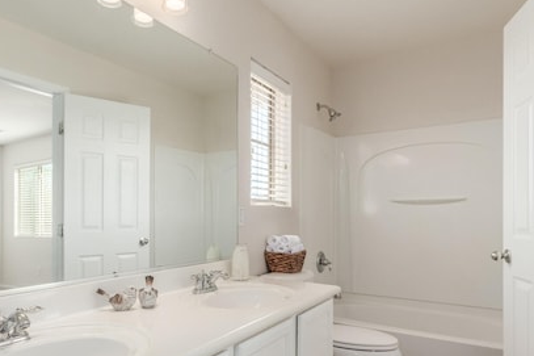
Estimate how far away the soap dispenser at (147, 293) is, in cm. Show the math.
Edge pixels: (148, 274), (148, 309)
True size: about 13.0 cm
Apparent size = 309 - 274 = 35 px
Focal length: about 370 px
Depth = focal length * true size / apparent size = 370 * 13.0 / 35 = 137.4 cm
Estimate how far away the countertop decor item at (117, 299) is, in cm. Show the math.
Edge pixels: (95, 292), (138, 292)
True size: about 15.3 cm
Apparent size = 138 - 95 = 43 px
Depth = focal length * true size / apparent size = 370 * 15.3 / 43 = 131.7 cm
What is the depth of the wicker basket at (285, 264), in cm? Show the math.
Edge pixels: (264, 261), (305, 261)
True size: about 25.3 cm
Apparent size = 305 - 264 = 41 px
Depth = focal length * true size / apparent size = 370 * 25.3 / 41 = 228.3 cm
